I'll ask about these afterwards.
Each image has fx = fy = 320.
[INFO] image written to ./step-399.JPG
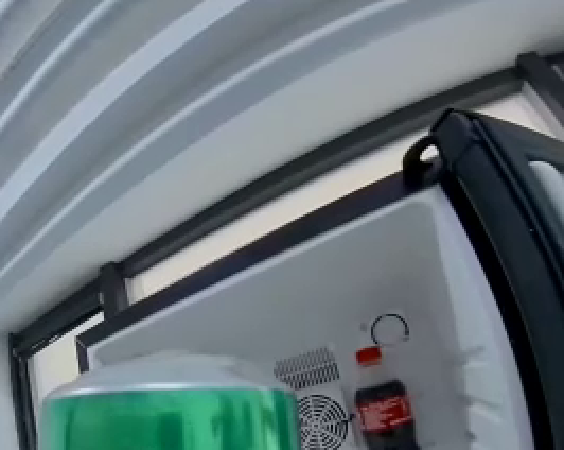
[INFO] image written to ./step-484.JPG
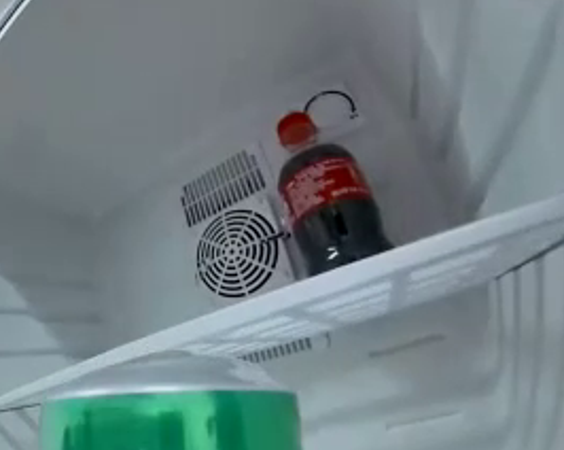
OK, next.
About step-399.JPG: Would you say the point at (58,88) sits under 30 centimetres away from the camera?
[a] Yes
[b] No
b
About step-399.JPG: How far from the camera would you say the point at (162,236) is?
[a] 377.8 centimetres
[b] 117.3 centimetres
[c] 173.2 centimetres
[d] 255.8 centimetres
b
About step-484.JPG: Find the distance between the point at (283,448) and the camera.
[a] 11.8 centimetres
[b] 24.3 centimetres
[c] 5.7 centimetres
c
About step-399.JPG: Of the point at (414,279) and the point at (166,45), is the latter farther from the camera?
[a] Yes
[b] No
a
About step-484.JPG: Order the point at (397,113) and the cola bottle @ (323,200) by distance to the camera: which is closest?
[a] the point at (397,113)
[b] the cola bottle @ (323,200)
b
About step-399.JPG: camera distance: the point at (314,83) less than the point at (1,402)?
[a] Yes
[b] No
a
